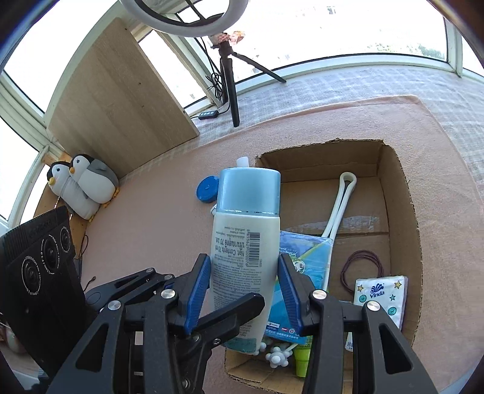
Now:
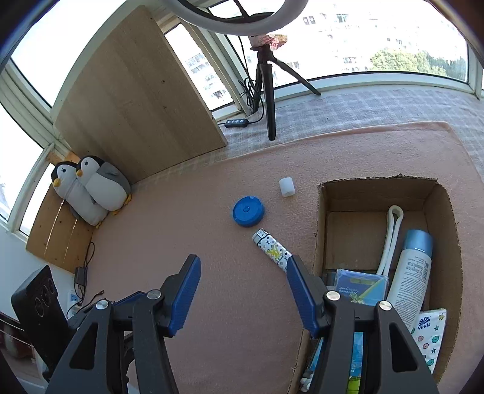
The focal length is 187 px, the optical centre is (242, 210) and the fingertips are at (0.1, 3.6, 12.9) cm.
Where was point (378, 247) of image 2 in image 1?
[326, 212]
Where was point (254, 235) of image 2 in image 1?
[212, 208]
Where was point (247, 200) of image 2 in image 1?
[208, 180]
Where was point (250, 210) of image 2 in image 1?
[210, 187]
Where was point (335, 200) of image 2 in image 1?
[284, 171]
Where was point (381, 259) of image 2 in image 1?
[328, 223]
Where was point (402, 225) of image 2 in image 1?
[354, 190]
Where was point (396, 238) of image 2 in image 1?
[346, 203]
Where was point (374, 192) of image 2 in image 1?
[320, 160]
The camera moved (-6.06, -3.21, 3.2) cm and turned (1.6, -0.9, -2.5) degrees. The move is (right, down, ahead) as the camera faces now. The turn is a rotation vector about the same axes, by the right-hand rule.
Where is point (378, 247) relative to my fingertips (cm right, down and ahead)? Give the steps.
Same point in image 1: (326, 212)
Lens distortion: too large to triangulate
Depth ≈ 18.5 cm
Right of the camera ≈ 16.9 cm
Down from the camera ≈ 4.6 cm
From the fingertips = (right, down, depth) − fingertips = (16.9, 4.6, 18.5) − (0.1, 3.6, 12.9) = (16.8, 1.0, 5.6) cm
If I closed now, would that point be between the fingertips? no
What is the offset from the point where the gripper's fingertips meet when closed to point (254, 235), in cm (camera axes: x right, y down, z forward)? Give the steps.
Same point in image 1: (212, 208)
Lens distortion: small
Without the rotation = (212, 208) rotated by (-1.6, 0.9, 2.5) degrees = (215, 212)
Shift in x = 215 − 254 = -39 px
Pixels from centre = 215 − 242 = -27 px
Depth = (focal length × move right − pixels from centre × move ahead) / shift = (187 × (-6.06) − (-27) × 3.2) / (-39) = (-1133.22 − (-86.4)) / (-39) = -1046.82 / (-39) = 26.8 cm
Right of the camera = (x − centre x) × depth / focal length = (254 − 242) × 26.8 / 187 = 1.7 cm
Down from the camera = (y − centre y) × depth / focal length = (235 − 210) × 26.8 / 187 = 3.6 cm
From the fingertips = (right, down, depth) − fingertips = (1.7, 3.6, 26.8) − (0.1, 3.6, 12.9) = (1.6, 0.0, 13.9) cm
If I closed now, would that point be between the fingertips? no
